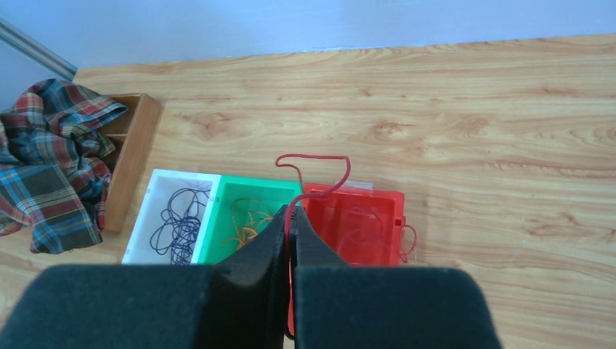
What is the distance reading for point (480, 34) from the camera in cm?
45.9

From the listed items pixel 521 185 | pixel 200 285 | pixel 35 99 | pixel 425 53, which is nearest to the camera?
pixel 200 285

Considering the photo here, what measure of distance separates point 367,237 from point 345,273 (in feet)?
1.319

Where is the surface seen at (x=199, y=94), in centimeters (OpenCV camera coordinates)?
(-20.5, -15.2, 60.5)

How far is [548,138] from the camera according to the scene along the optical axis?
0.398m

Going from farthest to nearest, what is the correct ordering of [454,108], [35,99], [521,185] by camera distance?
[35,99]
[454,108]
[521,185]

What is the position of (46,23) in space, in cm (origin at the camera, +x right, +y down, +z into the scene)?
(-51.4, -29.7, 61.6)

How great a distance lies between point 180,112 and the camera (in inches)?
23.76

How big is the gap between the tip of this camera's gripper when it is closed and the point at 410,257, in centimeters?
30.0

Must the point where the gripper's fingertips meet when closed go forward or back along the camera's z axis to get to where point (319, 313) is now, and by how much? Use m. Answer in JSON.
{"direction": "back", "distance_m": 0.118}

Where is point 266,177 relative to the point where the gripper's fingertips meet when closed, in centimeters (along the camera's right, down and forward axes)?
(-5.5, -1.1, 35.1)

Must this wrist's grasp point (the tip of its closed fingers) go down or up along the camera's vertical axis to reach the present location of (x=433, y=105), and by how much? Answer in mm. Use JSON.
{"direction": "up", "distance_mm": 119}

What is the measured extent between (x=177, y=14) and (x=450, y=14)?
43.7cm

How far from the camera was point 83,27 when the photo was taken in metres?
0.609

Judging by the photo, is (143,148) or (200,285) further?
(143,148)

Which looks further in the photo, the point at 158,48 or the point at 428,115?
the point at 158,48

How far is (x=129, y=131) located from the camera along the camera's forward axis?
1.824ft

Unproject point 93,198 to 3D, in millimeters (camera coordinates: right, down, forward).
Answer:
(-352, 42, 515)

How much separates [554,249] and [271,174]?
0.380 meters

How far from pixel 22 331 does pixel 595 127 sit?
0.532 meters

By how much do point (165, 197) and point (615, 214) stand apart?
58.2 centimetres

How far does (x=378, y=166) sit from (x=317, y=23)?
250 mm

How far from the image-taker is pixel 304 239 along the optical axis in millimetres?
99

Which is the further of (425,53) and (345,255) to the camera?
(425,53)

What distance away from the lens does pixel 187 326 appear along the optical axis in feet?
0.099

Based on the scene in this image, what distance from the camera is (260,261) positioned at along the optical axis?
3.19 inches

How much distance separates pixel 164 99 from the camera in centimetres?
62.8
